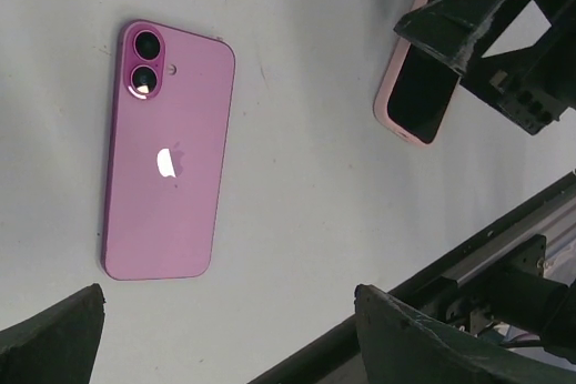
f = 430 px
Based on the photo, the length of the phone at 175,73 is estimated at 5.7 in.
From the viewpoint of this photo, the pink case at 380,96 is 13.3 in away.
The true width of the phone at 175,73 is 2.7 in.
